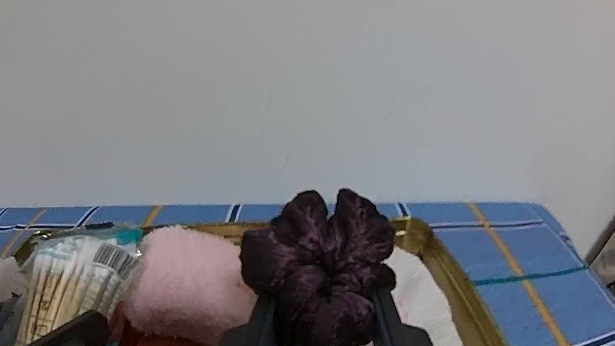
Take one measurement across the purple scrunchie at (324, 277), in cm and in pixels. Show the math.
Physical size ≈ 5.4 cm
Opposite edges: (246, 230), (372, 303)
Size in the image = √((372 − 246)² + (303 − 230)²) = 146 px
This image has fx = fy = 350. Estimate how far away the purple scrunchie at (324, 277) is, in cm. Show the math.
Distance = focal length × physical size ÷ size in the image = 350 × 5.4 ÷ 146 = 12.9 cm
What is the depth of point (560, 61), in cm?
28.4
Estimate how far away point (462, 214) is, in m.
0.349
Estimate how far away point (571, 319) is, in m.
0.212
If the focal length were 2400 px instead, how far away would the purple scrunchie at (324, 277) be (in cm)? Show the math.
Distance = focal length × physical size ÷ size in the image = 2400 × 5.4 ÷ 146 = 88.8 cm
